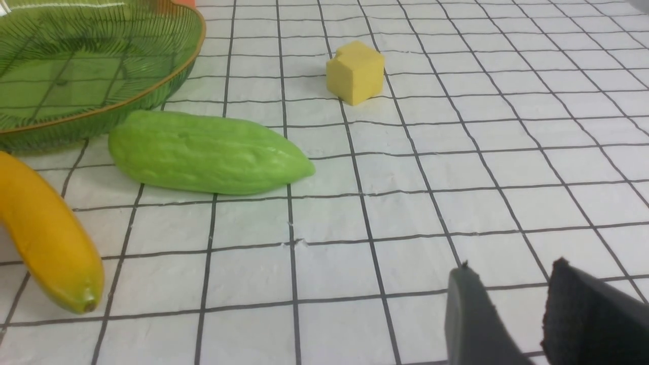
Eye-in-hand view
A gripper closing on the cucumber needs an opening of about 4.8cm.
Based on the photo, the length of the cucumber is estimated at 13.1cm.
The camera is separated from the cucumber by 27.8cm.
